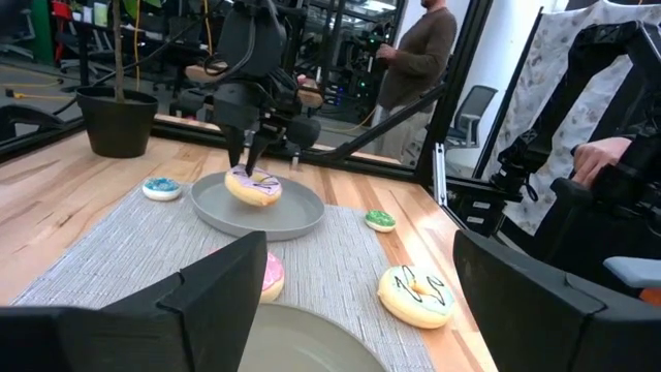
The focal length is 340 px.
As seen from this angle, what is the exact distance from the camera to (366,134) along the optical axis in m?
0.77

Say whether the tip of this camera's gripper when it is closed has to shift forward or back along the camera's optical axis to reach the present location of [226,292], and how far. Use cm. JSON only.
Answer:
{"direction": "back", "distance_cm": 3.3}

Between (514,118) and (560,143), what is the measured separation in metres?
0.62

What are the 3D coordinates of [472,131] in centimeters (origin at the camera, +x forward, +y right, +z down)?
(351.3, 146.8, -61.5)

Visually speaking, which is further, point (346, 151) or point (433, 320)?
point (346, 151)

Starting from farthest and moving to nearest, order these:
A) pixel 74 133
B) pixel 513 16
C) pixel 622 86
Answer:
pixel 513 16
pixel 622 86
pixel 74 133

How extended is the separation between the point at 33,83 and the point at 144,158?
412.2 centimetres

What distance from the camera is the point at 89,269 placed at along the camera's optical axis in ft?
1.05

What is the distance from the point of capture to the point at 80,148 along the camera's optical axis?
1.869 feet

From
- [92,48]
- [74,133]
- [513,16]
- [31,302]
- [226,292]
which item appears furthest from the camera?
[92,48]

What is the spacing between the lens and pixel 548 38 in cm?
233.0

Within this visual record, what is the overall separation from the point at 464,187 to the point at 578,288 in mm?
827

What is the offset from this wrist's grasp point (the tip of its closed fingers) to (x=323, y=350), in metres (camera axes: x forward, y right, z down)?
(0.166, -0.018, 0.113)

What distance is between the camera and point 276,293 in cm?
32.4

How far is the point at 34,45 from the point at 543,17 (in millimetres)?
5288

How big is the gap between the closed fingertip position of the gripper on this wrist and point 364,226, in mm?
426

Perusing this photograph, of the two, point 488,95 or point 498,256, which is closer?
point 498,256

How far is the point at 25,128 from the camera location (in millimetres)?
572

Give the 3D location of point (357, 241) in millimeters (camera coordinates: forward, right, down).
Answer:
(485, 36, 74)

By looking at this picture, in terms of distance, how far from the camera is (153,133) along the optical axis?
714mm

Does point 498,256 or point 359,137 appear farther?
point 359,137

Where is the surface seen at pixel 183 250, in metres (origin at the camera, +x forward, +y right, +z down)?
(0.377, -0.169, 0.068)

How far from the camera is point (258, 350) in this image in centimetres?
27.0

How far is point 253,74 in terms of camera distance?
353 millimetres

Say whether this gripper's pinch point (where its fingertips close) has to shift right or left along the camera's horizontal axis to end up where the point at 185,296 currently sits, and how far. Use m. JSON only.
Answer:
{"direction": "left", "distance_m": 0.039}

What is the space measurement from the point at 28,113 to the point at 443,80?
77.4 centimetres

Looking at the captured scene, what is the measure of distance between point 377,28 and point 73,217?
11.909 ft
